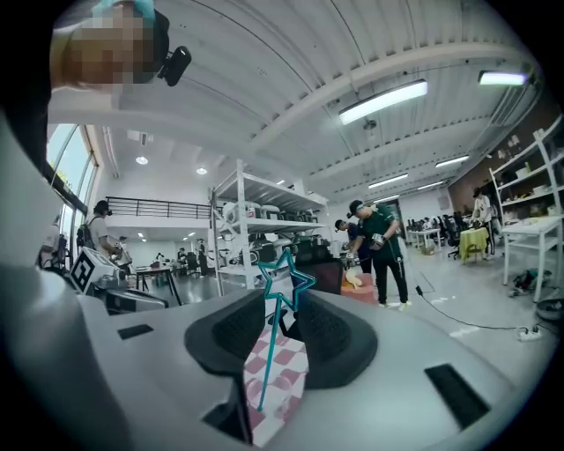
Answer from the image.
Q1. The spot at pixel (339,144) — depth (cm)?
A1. ~234.4 cm.

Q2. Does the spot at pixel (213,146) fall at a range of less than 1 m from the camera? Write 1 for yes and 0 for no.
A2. 0

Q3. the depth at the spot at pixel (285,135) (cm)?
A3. ~201.7 cm.

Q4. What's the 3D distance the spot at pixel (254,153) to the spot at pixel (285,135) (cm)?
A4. ~62.2 cm.

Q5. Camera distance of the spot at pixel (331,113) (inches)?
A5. ~61.7 in.

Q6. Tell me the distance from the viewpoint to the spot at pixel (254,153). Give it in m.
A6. ~2.156 m.

